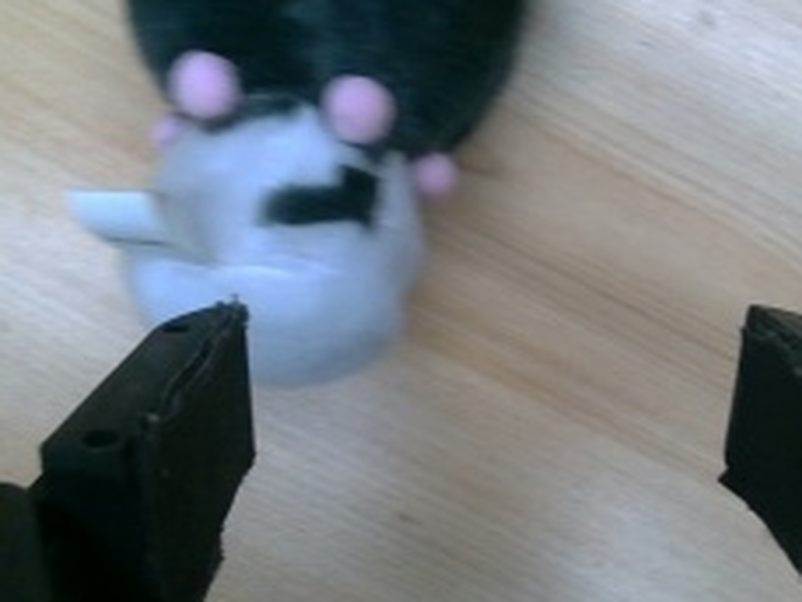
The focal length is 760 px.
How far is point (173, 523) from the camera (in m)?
0.074
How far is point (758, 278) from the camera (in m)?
0.167
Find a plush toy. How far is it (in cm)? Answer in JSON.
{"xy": [323, 19], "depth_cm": 12.1}
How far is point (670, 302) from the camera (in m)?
0.169
